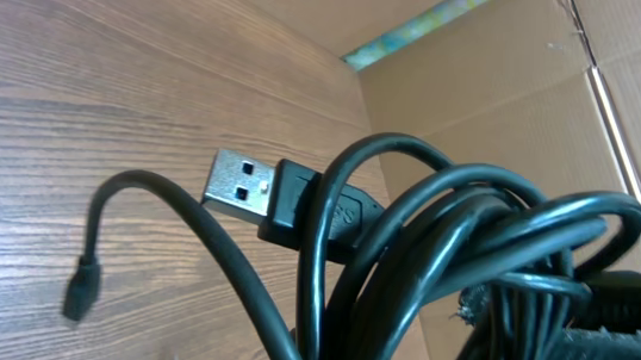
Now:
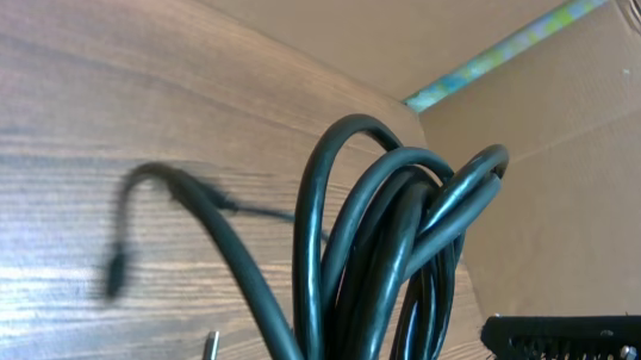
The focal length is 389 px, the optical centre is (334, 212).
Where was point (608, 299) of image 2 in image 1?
hidden
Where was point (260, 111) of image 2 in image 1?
[187, 56]
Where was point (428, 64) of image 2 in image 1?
[368, 20]
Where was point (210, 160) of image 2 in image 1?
[129, 106]
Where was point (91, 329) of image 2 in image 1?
out of view
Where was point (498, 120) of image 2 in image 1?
[434, 84]
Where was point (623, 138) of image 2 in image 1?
[543, 109]
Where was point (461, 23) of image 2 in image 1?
out of view
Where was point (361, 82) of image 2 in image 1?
[300, 34]
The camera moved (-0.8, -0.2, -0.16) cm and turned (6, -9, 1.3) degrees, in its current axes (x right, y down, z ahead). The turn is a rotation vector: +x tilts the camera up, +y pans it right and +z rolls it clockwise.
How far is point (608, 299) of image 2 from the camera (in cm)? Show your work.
In image 1: hidden, so can't triangulate
Depth ≈ 65.7 cm
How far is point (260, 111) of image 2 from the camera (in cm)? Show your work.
In image 1: (187, 56)
Lens distortion: small
Without the rotation = (187, 56) rotated by (-6, 9, -1.3) degrees = (254, 110)
Parallax in x = 254 - 260 = -6 px, too small to triangulate
Depth ≈ 54.5 cm
